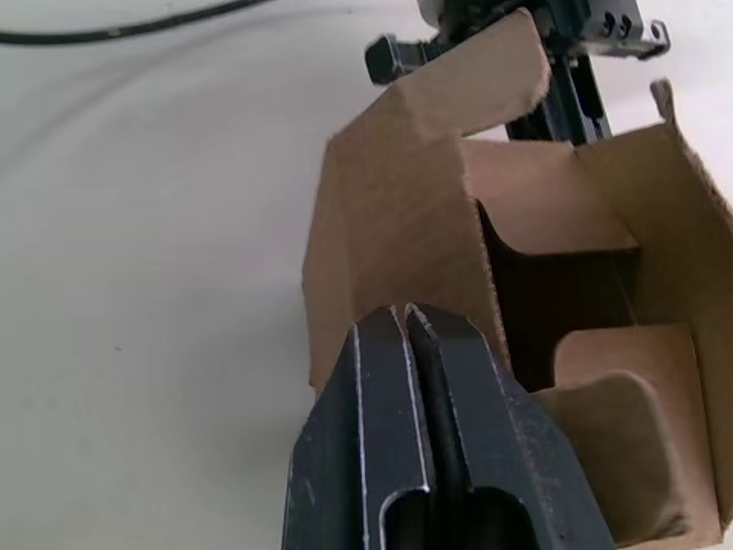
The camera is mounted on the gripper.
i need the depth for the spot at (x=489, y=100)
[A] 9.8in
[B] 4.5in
B
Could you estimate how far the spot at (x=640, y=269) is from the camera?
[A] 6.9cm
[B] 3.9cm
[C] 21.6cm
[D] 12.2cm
D
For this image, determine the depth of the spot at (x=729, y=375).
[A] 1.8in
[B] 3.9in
B
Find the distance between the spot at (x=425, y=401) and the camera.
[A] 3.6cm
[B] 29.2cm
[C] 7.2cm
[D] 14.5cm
C
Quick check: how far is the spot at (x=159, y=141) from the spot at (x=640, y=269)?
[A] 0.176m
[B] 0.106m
A
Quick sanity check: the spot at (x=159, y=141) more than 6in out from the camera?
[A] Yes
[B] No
A
